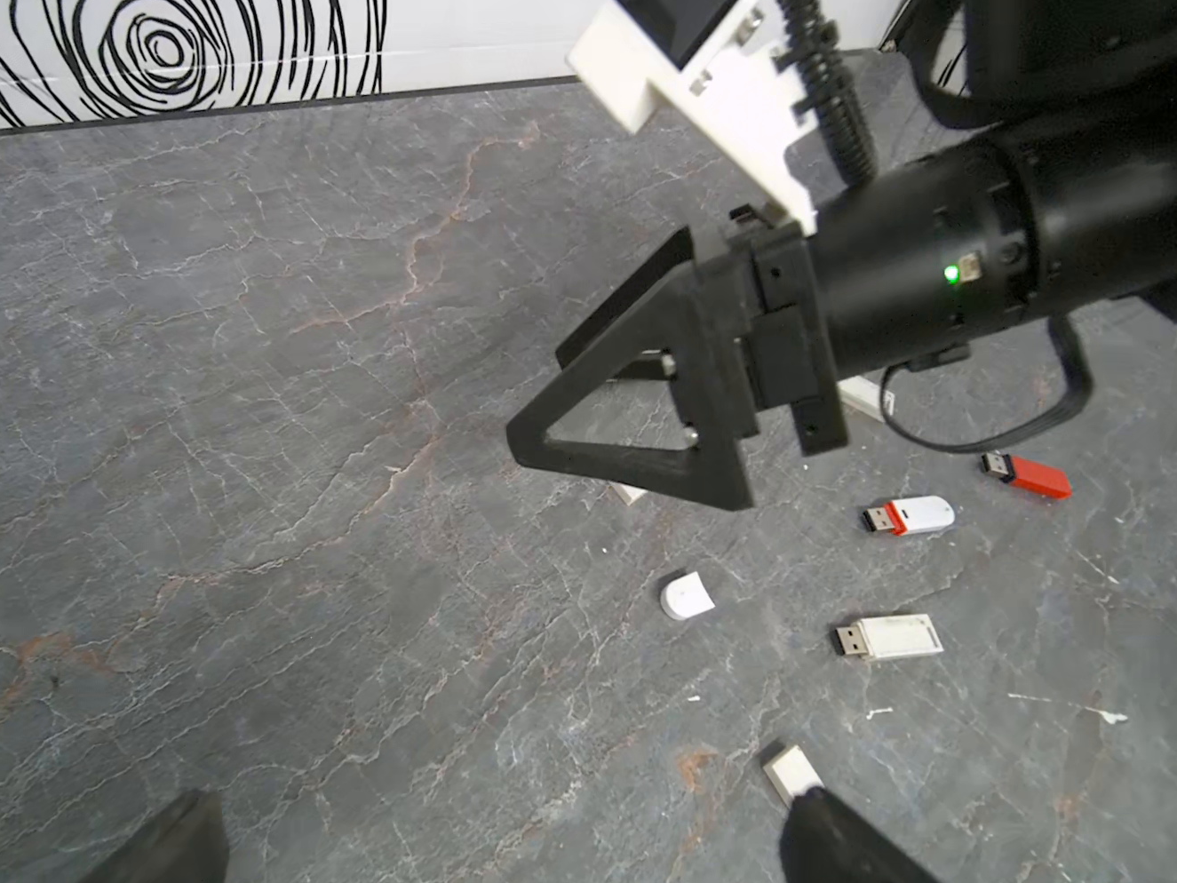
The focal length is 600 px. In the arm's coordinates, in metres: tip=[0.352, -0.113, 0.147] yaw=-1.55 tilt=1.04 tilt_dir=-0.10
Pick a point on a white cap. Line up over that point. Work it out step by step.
White cap: at (687, 599)
Where the gripper would land: (422, 847)
Gap right in the picture: about 0.115 m
Gap up in the picture: about 0.094 m
Picture right, in the arm's axes = (cos(yaw), sin(yaw)) = (cos(-1.55), sin(-1.55)) = (0.021, -1.000)
Picture up, in the arm's axes = (-sin(yaw), cos(yaw)) = (1.000, 0.021)
Move = gap right * picture right + gap up * picture up = 0.115 * (0.021, -1.000) + 0.094 * (1.000, 0.021) = (0.096, -0.113) m
Goal = tip + move = (0.352, -0.113) + (0.096, -0.113) = (0.448, -0.226) m
Distance to move = sqrt(0.096^2 + (-0.113)^2) = 0.148 m
Lined up before the move (within 0.02 m)? 0.148 >= 0.02, so no
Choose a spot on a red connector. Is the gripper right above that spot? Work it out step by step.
Red connector: at (1024, 473)
Where the gripper would land: (422, 847)
Gap right in the picture: about 0.349 m
Gap up in the picture: about 0.184 m
Picture right, in the arm's axes = (cos(yaw), sin(yaw)) = (cos(-1.55), sin(-1.55)) = (0.021, -1.000)
Picture up, in the arm's axes = (-sin(yaw), cos(yaw)) = (1.000, 0.021)
Move = gap right * picture right + gap up * picture up = 0.349 * (0.021, -1.000) + 0.184 * (1.000, 0.021) = (0.191, -0.345) m
Goal = tip + move = (0.352, -0.113) + (0.191, -0.345) = (0.543, -0.458) m
Distance to move = sqrt(0.191^2 + (-0.345)^2) = 0.394 m
Lined up (within 0.02 m)? 0.394 >= 0.02, so no
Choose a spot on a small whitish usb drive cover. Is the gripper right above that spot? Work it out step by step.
Small whitish usb drive cover: at (911, 513)
Where the gripper would land: (422, 847)
Gap right in the picture: about 0.256 m
Gap up in the picture: about 0.149 m
Picture right, in the arm's axes = (cos(yaw), sin(yaw)) = (cos(-1.55), sin(-1.55)) = (0.021, -1.000)
Picture up, in the arm's axes = (-sin(yaw), cos(yaw)) = (1.000, 0.021)
Move = gap right * picture right + gap up * picture up = 0.256 * (0.021, -1.000) + 0.149 * (1.000, 0.021) = (0.154, -0.253) m
Goal = tip + move = (0.352, -0.113) + (0.154, -0.253) = (0.506, -0.366) m
Distance to move = sqrt(0.154^2 + (-0.253)^2) = 0.296 m
Lined up (within 0.02 m)? 0.296 >= 0.02, so no
